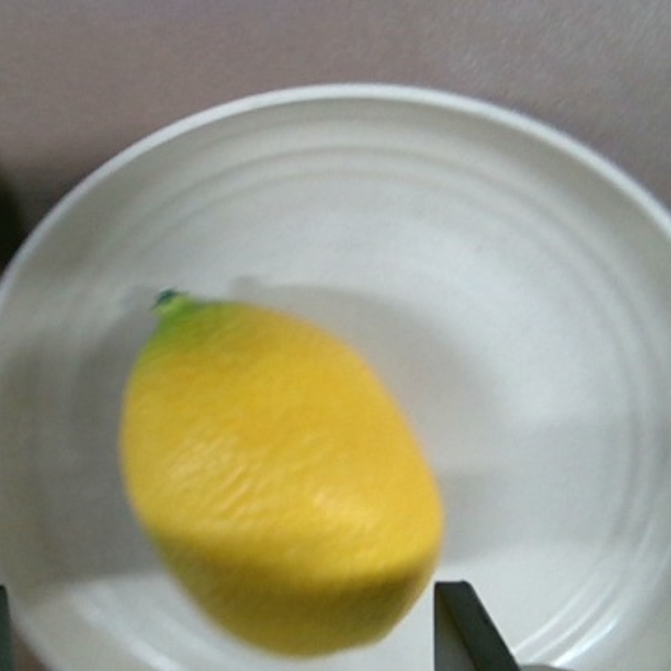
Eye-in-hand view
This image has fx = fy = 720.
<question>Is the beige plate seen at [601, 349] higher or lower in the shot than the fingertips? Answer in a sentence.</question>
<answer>The beige plate seen at [601, 349] is higher in the shot.</answer>
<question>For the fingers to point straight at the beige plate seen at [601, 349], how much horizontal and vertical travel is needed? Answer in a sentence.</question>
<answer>The horizontal and vertical correction to target the beige plate is 94mm to the right and 53mm up.</answer>
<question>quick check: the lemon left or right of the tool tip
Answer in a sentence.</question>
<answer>Relative to the end effector, the lemon falls on the right.</answer>
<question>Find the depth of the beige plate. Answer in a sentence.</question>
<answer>Looking through the camera, the beige plate is about 180mm away.</answer>
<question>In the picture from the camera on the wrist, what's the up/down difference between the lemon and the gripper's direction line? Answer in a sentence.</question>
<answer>To bring the jaws onto the lemon vertically in the wrist view, the gripper should travel 32mm up.</answer>
